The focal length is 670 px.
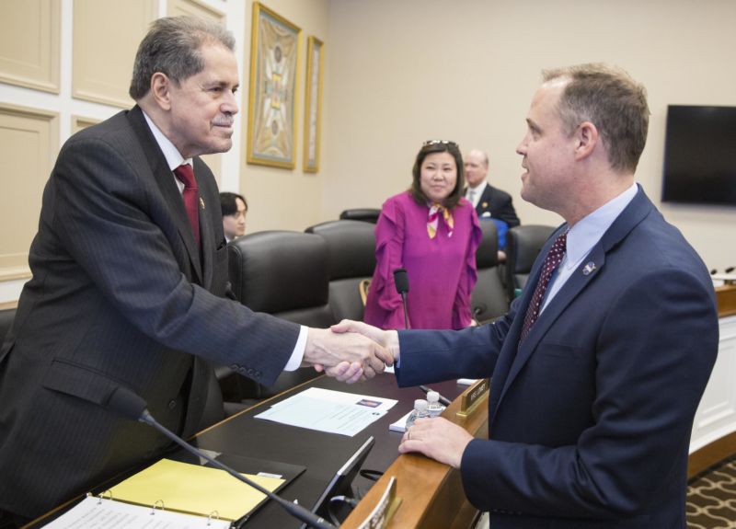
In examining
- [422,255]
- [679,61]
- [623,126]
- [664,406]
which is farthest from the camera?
[679,61]

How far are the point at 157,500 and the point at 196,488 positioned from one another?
8 centimetres

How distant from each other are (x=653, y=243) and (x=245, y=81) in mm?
4360

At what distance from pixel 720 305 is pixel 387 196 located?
12.4 ft

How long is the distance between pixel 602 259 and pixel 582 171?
7.8 inches

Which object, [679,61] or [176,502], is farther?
[679,61]

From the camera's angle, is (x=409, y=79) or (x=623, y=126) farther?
(x=409, y=79)

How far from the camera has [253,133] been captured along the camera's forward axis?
5.16 meters

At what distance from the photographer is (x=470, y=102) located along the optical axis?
631 cm

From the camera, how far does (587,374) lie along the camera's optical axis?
112 centimetres

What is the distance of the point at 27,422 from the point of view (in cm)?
128

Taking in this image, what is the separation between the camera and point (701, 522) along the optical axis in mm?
2930

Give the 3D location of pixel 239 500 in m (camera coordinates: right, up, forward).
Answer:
(-0.22, -0.41, 1.16)

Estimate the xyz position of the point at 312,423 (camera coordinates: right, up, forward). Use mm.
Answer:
(-136, -388, 1626)

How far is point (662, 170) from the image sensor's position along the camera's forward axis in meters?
5.85

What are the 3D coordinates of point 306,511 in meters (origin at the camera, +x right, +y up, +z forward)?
(-0.09, -0.35, 0.95)

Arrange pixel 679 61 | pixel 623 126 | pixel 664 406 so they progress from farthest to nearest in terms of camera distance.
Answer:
1. pixel 679 61
2. pixel 623 126
3. pixel 664 406

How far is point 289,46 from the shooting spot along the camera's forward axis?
5.69 metres

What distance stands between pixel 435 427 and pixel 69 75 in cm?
276

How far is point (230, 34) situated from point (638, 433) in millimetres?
1248

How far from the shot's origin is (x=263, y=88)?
5297 millimetres

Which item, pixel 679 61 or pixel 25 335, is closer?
pixel 25 335

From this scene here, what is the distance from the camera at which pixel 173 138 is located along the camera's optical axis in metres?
1.51
